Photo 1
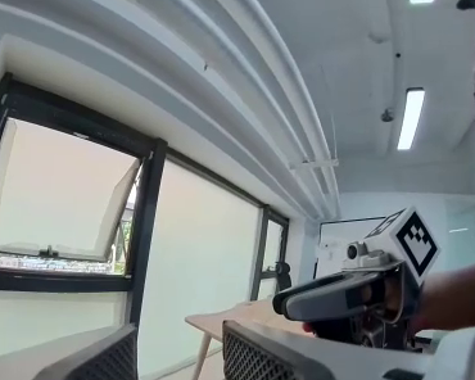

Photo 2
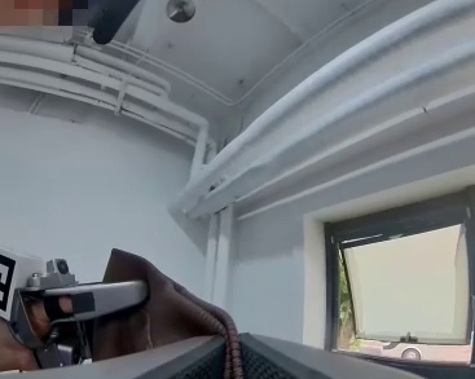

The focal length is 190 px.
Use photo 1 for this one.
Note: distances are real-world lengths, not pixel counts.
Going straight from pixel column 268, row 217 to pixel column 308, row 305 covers 2.54m.
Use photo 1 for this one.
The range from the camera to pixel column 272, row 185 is 2.09m.
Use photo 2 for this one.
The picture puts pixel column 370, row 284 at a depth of 1.13m.
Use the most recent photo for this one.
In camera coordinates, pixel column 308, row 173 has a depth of 1.28m.
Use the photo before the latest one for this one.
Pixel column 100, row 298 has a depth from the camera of 0.80m.
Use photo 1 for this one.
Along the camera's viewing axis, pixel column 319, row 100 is 2.87m out.
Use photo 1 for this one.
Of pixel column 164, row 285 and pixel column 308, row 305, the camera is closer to pixel column 308, row 305.
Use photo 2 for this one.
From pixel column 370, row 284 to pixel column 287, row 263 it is 0.66m.
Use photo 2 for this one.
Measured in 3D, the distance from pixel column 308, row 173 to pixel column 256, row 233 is 0.61m.
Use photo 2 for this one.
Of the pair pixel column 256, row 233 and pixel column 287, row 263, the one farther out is pixel column 256, row 233.
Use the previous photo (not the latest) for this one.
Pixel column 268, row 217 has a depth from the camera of 2.68m.
